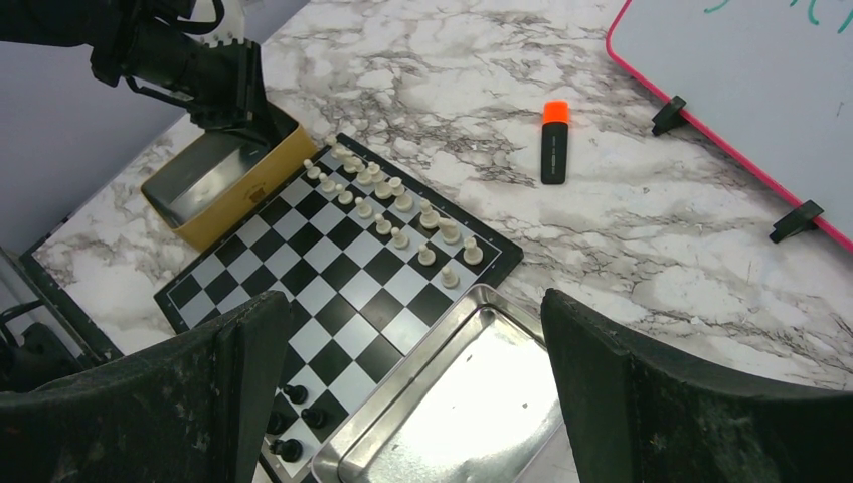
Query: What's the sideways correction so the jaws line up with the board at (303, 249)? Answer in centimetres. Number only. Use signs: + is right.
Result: -12.5
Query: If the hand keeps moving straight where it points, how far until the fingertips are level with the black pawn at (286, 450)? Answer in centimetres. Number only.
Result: 1.5
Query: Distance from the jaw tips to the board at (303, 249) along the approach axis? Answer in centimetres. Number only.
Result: 20.7
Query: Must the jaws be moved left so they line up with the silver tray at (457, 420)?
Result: no
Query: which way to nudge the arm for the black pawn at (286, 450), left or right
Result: left
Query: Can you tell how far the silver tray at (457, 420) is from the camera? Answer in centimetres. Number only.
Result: 34.6
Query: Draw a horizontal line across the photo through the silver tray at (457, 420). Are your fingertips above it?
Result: yes
